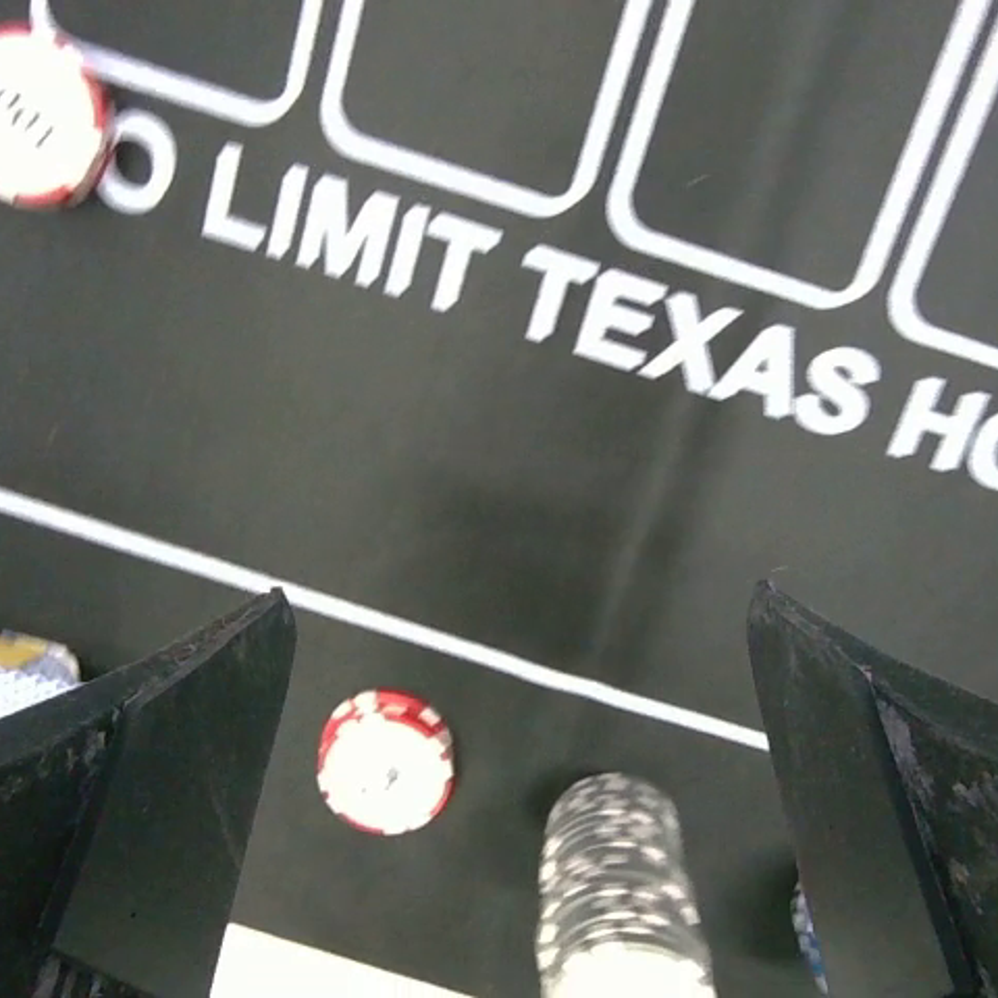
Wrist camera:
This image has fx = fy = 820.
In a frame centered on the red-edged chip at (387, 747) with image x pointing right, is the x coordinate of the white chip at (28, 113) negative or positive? negative
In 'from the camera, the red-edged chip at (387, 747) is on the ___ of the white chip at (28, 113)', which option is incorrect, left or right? left
